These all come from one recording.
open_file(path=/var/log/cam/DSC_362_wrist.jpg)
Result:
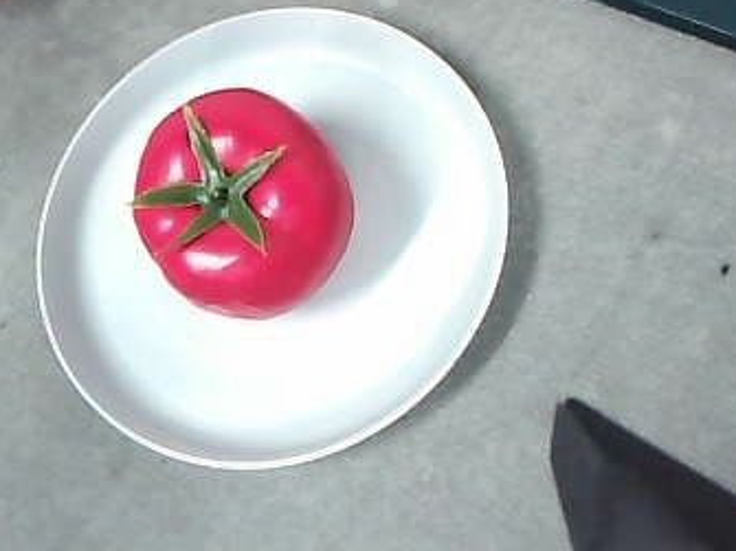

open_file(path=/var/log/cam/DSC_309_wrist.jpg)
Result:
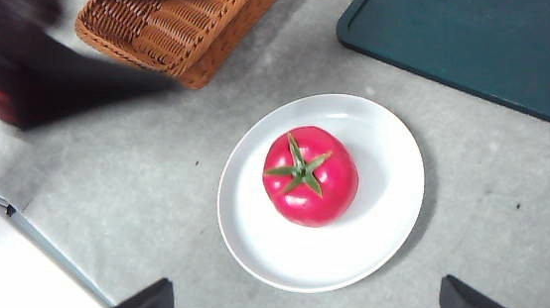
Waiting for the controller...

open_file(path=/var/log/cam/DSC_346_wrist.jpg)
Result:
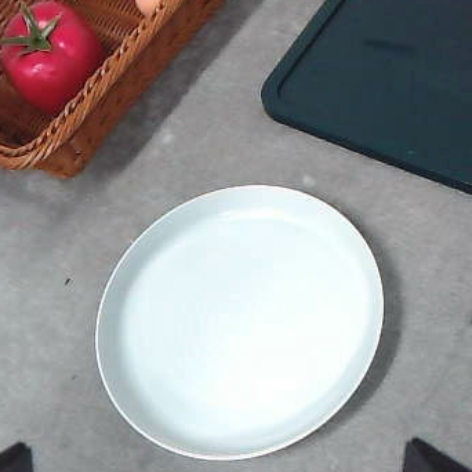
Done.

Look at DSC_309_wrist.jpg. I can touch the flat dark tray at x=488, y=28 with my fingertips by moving 17 cm right, 6 cm up and 34 cm forward.
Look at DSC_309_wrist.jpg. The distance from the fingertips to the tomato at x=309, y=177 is 22 cm.
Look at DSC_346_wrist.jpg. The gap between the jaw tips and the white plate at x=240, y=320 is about 28 cm.
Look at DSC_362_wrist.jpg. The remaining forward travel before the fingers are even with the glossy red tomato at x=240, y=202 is 20 cm.
